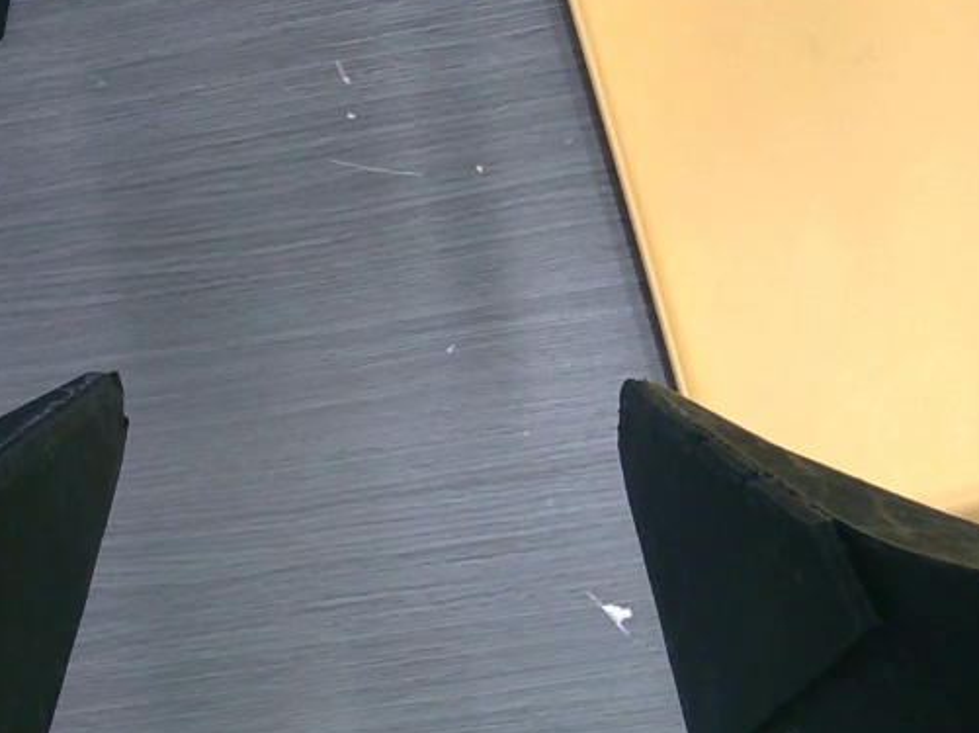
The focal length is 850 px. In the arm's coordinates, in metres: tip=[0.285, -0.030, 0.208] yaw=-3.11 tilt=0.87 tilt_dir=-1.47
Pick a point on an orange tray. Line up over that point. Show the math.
Orange tray: at (892, 2)
Going straight down, the gripper lands at: (414, 334)
Error right in the picture ≈ 0.183 m
Error up in the picture ≈ 0.128 m
Picture right, in the arm's axes = (cos(yaw), sin(yaw)) = (cos(-3.11), sin(-3.11)) = (-1.000, -0.032)
Picture up, in the arm's axes = (-sin(yaw), cos(yaw)) = (0.032, -1.000)
Move = error right × picture right + error up × picture up = 0.183 × (-1.000, -0.032) + 0.128 × (0.032, -1.000) = (-0.179, -0.134) m
Target = tip + move = (0.285, -0.030) + (-0.179, -0.134) = (0.106, -0.164) m
Distance to move = √((-0.179)² + (-0.134)²) = 0.224 m
Lined up before moving (within 0.02 m)? 0.224 ≥ 0.02, so no
